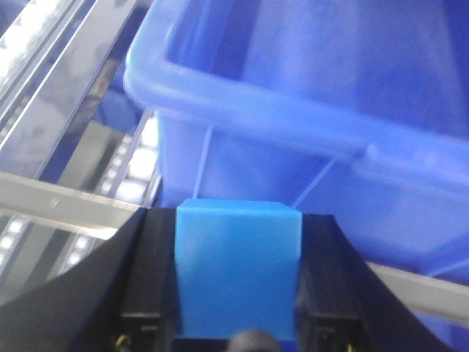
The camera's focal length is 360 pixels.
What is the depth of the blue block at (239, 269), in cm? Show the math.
Physical size ≈ 3.2 cm
Edges: (176, 267), (296, 272)
Apparent size = √((296 - 176)² + (272 - 267)²) = 120 px
Distance = focal length · physical size / apparent size = 360 · 3.2 / 120 = 9.6 cm
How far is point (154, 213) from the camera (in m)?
0.114
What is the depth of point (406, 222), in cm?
24.5
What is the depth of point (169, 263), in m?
0.093
